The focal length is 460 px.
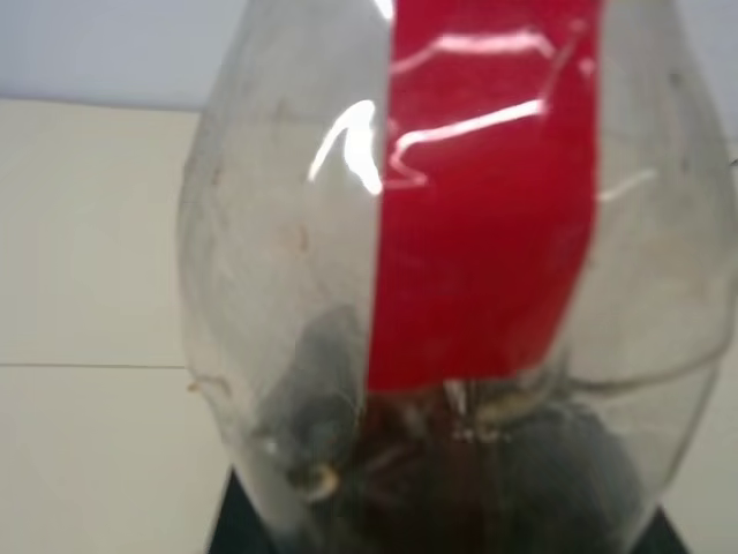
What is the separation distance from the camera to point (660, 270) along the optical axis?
20.6cm

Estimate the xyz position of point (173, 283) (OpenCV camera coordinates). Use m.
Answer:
(-0.104, 0.000, 0.244)

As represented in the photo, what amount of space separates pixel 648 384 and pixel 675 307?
50mm

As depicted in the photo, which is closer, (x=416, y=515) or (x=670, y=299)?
(x=416, y=515)

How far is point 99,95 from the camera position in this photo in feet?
1.599

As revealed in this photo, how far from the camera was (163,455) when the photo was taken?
0.160 metres

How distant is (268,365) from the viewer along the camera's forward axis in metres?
0.162

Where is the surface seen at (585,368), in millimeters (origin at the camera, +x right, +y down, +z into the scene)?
(76, 30, 159)

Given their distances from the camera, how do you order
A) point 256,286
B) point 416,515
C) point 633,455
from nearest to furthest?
point 416,515 < point 633,455 < point 256,286

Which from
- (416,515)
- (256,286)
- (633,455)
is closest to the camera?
(416,515)

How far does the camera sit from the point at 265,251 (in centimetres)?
18.9

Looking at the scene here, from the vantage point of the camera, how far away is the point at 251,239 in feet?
0.633

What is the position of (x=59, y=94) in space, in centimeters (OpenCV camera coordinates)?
(-33.3, -20.4, 48.5)

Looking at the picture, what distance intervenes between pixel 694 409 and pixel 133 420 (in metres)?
0.207

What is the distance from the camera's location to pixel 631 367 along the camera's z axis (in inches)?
6.40

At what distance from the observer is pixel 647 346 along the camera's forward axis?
17.1 centimetres

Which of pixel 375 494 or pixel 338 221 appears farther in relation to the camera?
pixel 338 221

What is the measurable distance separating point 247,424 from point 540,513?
109 mm

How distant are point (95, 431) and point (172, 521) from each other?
5.1 cm

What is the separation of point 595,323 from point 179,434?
16.3 centimetres

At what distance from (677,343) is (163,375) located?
207 mm

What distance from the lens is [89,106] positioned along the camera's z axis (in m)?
0.490
